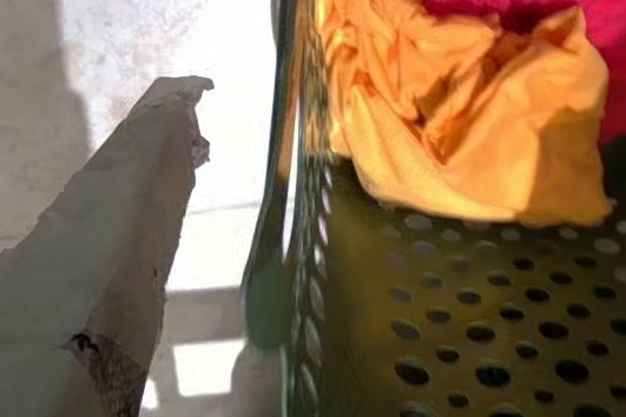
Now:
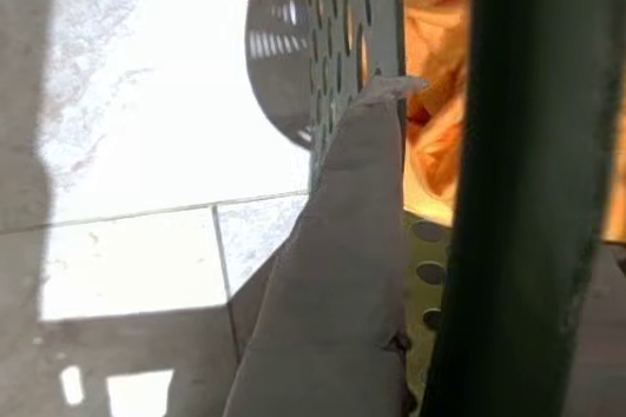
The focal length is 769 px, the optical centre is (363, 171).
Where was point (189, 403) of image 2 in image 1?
[251, 386]
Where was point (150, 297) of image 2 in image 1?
[214, 288]
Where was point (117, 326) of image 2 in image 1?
[184, 314]
